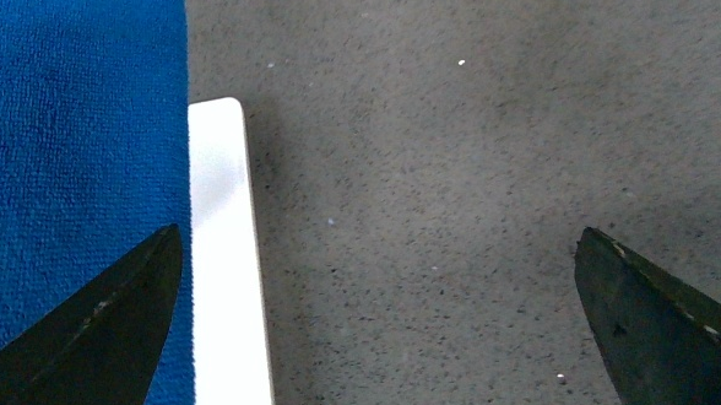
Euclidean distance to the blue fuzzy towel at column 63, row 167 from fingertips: 12.9 cm.
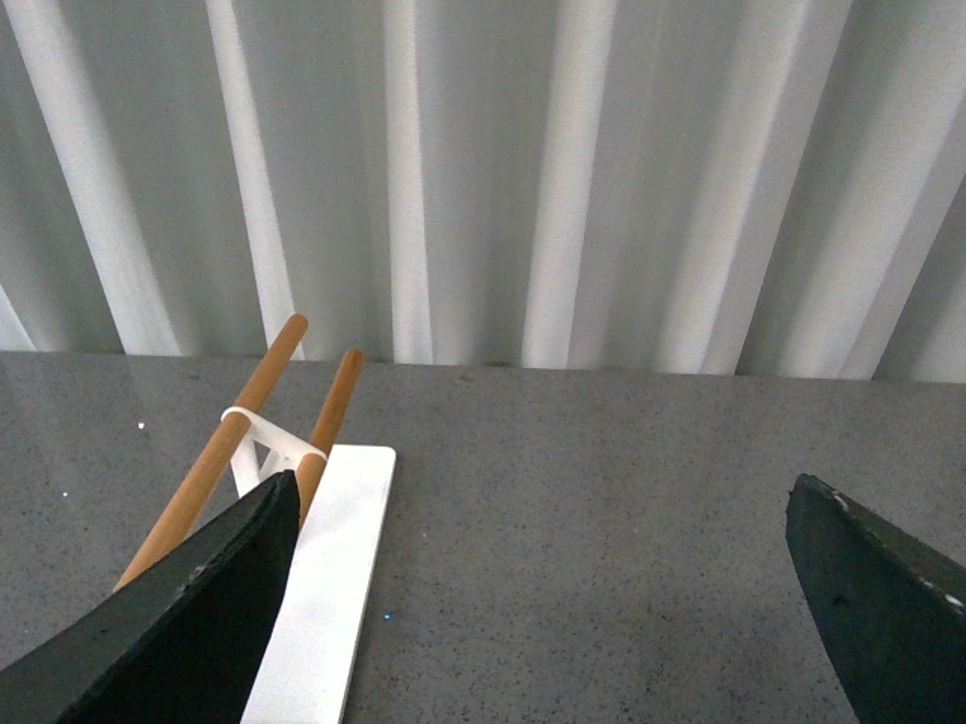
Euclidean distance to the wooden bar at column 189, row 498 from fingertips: 23.3 cm.
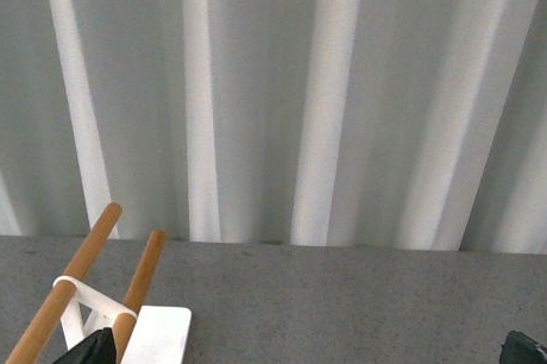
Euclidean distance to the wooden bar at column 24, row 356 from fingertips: 23.0 cm.
